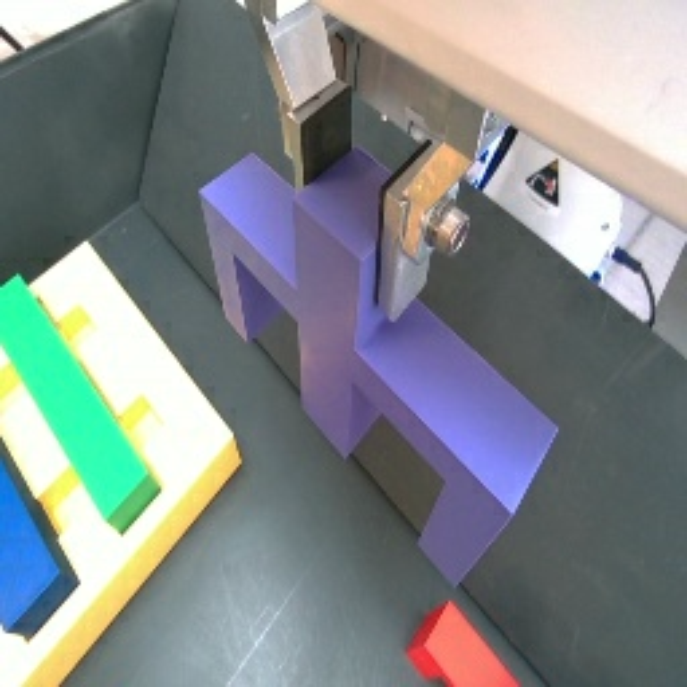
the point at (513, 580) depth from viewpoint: 33.3 cm
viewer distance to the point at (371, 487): 39.3 cm
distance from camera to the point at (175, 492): 32.6 cm
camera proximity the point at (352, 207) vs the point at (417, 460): The point at (352, 207)
